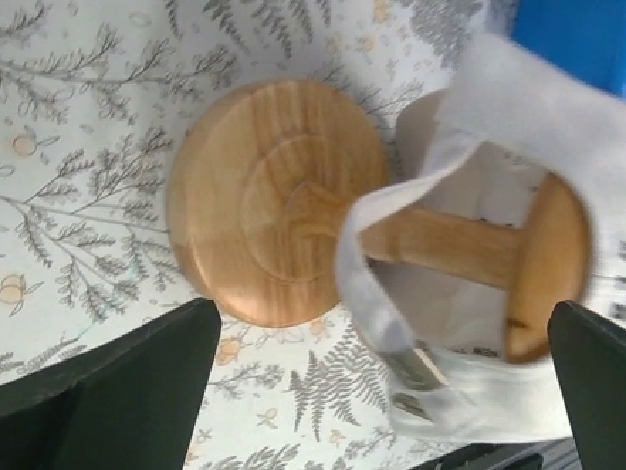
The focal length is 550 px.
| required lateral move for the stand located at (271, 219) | Left |
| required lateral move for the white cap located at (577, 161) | Right |
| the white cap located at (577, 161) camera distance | 18 cm |
